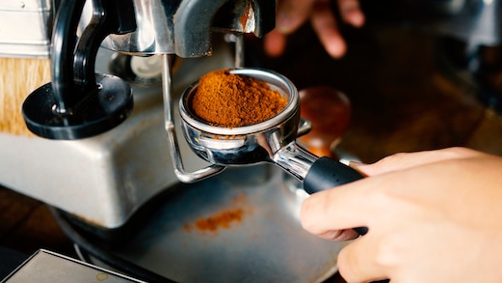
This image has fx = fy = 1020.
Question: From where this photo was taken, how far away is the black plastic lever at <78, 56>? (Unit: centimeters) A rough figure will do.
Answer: 59 cm from the camera.

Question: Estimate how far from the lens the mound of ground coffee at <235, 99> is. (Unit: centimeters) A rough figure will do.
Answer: I'd estimate 62 cm.

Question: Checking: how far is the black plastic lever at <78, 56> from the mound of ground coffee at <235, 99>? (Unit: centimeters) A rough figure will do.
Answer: 10 cm

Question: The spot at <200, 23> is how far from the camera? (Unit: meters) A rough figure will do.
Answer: That's 0.59 m.

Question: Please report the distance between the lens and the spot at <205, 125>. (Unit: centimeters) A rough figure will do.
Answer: It's roughly 60 cm from the lens.

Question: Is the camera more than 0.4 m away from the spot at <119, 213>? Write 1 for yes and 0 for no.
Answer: 1

